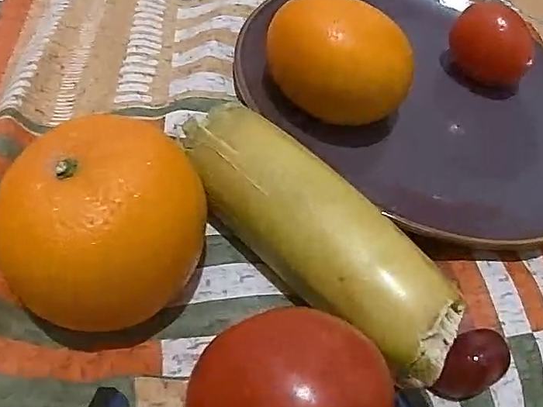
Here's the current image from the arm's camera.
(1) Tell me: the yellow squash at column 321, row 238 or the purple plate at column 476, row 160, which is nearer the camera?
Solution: yellow squash
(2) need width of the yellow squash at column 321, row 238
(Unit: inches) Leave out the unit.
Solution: 1.4
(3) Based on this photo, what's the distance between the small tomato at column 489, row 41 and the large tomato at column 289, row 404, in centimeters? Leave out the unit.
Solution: 20.6
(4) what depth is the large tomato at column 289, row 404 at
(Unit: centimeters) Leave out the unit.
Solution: 9.4
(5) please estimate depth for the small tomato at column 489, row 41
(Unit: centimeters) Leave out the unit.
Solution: 19.7
